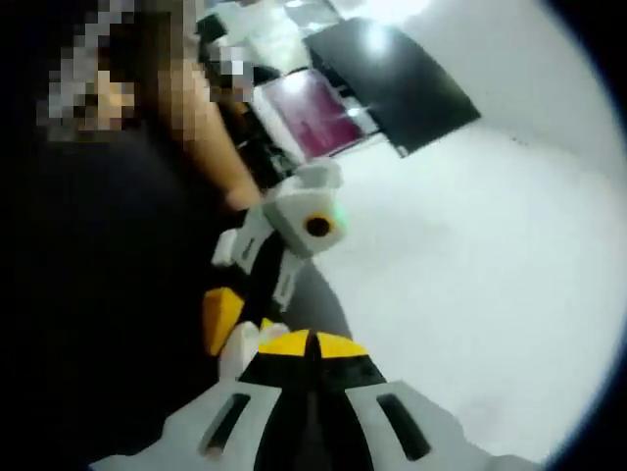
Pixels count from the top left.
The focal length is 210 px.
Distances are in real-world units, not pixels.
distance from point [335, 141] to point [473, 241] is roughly 60.1 centimeters
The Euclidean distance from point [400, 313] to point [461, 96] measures 74.8 centimeters.
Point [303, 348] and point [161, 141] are 24.6 centimeters apart.
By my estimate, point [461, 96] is 42.7 centimeters from the camera.
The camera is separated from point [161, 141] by 16.9 centimeters.
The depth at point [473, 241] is 59.3 centimeters.
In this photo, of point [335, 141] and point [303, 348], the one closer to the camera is point [303, 348].
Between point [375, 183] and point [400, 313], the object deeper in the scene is point [375, 183].
